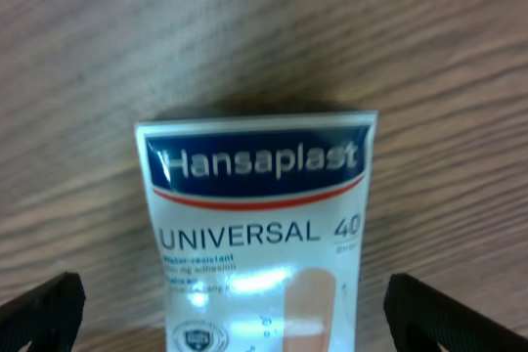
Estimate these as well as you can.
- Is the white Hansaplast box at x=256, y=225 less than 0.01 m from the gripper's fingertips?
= Nope.
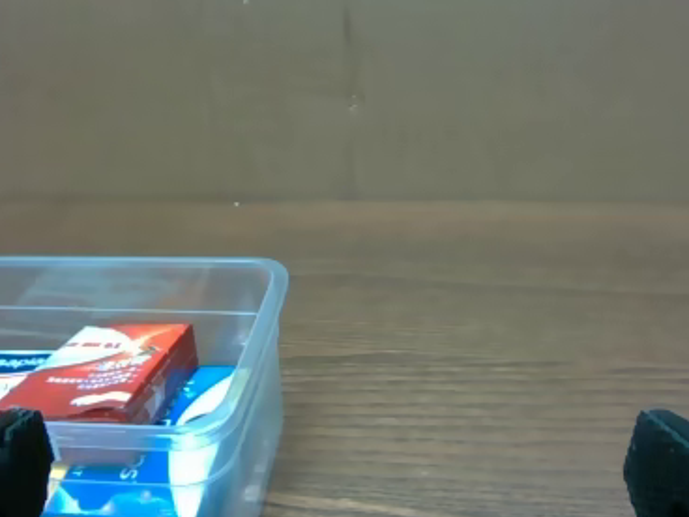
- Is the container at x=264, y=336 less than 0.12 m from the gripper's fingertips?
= Nope.
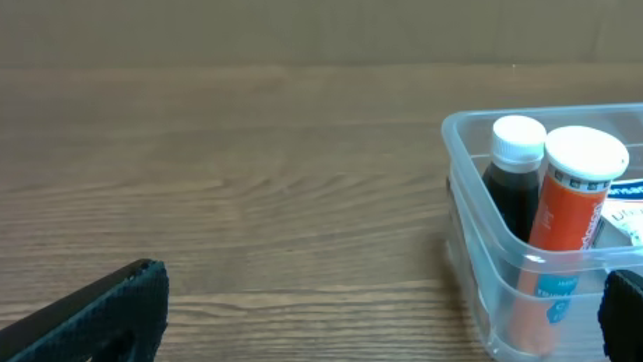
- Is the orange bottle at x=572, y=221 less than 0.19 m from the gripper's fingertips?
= Yep.
